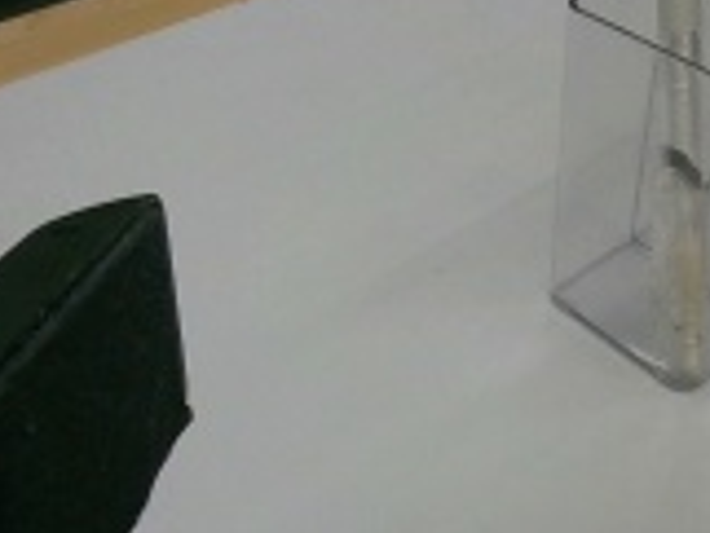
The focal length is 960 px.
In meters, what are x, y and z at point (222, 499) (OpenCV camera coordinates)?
(-0.034, 0.062, 0.259)

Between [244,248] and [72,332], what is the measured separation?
0.257 meters

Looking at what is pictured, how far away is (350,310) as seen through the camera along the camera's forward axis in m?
0.310

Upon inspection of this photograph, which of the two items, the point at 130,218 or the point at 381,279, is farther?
the point at 381,279

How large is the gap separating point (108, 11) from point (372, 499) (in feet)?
1.179

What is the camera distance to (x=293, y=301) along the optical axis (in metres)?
0.316

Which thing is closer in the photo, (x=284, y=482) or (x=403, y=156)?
(x=284, y=482)

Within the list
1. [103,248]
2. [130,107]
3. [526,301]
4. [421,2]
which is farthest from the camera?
[421,2]

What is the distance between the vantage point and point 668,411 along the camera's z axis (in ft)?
0.874

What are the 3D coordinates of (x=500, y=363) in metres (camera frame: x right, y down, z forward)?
(0.044, 0.029, 0.286)

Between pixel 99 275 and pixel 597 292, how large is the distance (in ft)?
0.710

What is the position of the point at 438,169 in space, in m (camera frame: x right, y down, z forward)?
(0.033, -0.037, 0.365)

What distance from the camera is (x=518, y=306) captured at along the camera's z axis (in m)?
0.305

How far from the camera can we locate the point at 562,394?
275mm

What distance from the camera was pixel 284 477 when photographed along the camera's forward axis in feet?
0.862

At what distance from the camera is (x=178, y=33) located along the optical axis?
1.515ft

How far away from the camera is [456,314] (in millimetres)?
305

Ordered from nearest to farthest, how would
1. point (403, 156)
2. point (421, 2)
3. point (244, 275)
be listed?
point (244, 275)
point (403, 156)
point (421, 2)

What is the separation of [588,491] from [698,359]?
0.051 metres

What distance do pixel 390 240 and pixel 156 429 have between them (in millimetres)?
241

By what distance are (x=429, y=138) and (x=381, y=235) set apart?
6.2 centimetres

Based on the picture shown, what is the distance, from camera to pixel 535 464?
257 millimetres

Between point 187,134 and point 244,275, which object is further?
point 187,134
